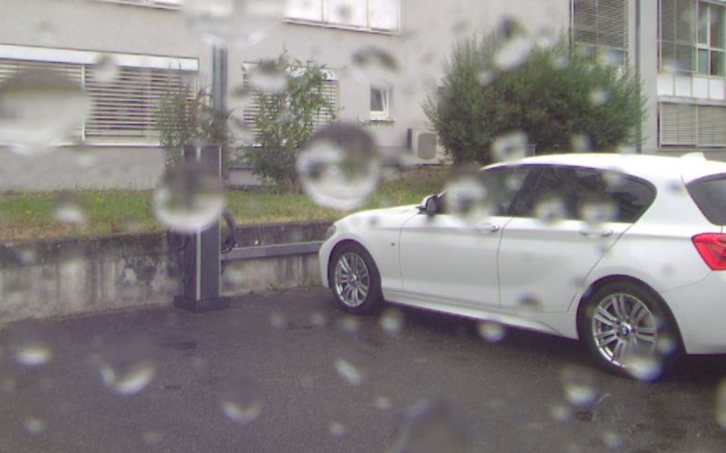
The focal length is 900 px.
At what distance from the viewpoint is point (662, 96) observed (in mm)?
25845

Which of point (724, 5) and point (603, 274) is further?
point (724, 5)

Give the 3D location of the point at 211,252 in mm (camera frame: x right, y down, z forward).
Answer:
(-1394, 220, 8085)

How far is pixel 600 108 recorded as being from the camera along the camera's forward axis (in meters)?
14.4

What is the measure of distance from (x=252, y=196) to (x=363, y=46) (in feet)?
19.0

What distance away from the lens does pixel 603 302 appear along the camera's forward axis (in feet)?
20.5

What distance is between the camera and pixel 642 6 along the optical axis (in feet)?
81.9

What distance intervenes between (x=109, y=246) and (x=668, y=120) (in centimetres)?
2150

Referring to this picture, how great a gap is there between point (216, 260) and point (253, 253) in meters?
0.88

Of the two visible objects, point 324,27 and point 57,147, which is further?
point 324,27

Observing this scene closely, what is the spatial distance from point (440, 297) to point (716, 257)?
2.20 metres

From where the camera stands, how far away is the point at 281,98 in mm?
13840

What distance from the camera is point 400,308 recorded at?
336 inches

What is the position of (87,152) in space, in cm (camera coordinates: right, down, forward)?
(-430, -109, 1352)

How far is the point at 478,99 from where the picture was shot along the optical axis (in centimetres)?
1401

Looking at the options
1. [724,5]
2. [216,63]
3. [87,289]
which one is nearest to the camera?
[87,289]

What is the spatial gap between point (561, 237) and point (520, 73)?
26.5 feet

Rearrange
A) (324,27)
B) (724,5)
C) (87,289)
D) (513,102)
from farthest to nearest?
(724,5) → (324,27) → (513,102) → (87,289)

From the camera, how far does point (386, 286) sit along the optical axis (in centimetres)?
783

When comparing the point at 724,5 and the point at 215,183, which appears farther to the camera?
the point at 724,5

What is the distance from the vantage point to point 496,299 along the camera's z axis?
698 cm

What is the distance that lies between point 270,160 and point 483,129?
11.0ft

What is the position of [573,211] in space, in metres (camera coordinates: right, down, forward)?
(1.47, -0.12, 6.54)
